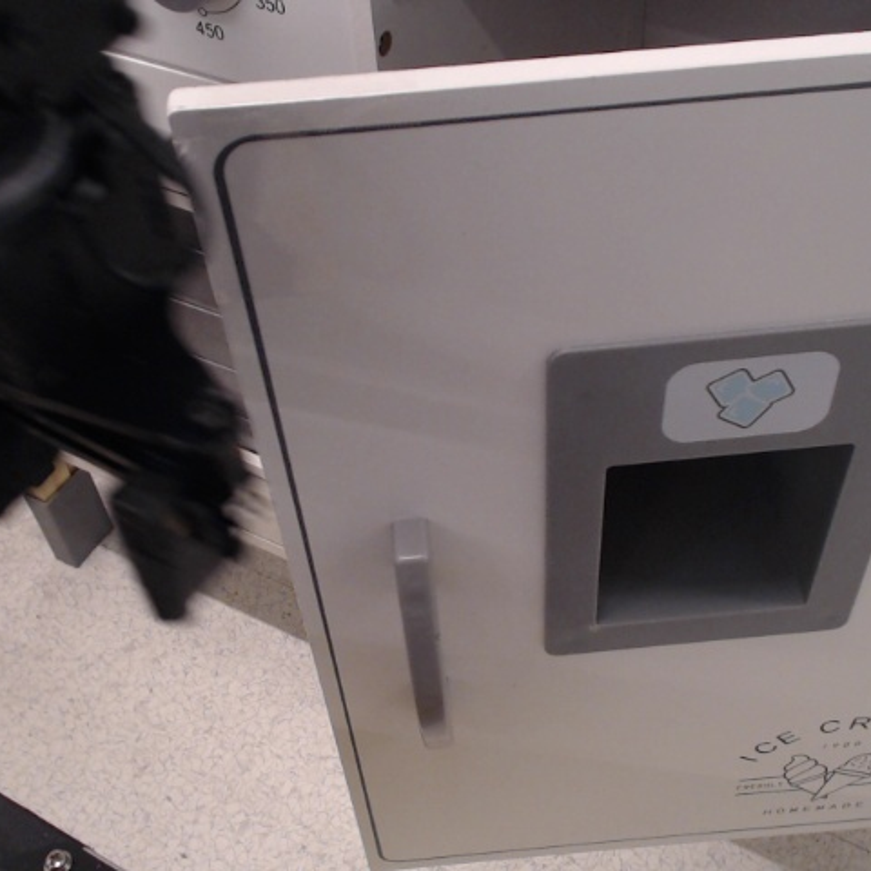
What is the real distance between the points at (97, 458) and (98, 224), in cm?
5.1
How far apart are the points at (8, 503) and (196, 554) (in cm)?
6.0
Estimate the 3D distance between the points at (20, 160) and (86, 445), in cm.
6.8
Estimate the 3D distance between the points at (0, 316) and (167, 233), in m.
0.041
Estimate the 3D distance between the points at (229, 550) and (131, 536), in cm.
3.9
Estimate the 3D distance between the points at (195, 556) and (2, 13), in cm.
12.2
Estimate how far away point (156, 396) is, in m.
0.205
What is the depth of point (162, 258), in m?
0.224
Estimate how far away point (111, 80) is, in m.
0.202
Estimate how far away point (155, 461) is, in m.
0.212
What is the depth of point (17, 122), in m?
0.181
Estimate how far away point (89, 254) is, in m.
0.206
